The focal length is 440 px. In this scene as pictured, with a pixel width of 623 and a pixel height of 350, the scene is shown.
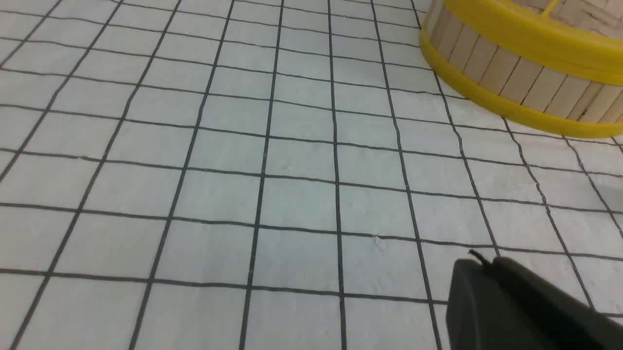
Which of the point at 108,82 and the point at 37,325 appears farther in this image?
the point at 108,82

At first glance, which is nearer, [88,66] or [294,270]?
[294,270]

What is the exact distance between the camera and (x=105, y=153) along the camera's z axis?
0.270 meters

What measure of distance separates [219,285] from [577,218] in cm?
23.7

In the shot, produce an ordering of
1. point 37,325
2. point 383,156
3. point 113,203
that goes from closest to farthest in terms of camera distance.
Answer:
point 37,325 → point 113,203 → point 383,156

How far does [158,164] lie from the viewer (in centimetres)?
27.1

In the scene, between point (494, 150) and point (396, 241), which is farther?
point (494, 150)

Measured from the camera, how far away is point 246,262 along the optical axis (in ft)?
0.763

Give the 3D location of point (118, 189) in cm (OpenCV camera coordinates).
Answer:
(-11.2, 0.5, 25.2)

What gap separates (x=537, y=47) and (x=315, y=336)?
0.263 meters

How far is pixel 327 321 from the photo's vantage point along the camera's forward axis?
0.711 ft

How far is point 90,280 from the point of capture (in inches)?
8.37

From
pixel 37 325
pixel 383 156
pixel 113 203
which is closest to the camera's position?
pixel 37 325

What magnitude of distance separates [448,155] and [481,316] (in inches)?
9.60

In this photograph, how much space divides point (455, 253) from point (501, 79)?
168 mm

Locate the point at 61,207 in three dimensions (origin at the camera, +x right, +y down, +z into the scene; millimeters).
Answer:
(-136, 15, 238)

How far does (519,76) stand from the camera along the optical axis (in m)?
0.343

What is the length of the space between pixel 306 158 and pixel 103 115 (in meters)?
0.137

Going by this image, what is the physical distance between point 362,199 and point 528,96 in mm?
174

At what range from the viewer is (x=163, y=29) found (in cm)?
37.9

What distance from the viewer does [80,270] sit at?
21.5 cm

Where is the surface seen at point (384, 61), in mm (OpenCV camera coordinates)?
(64, -108, 398)

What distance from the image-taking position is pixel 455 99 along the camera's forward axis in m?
0.373
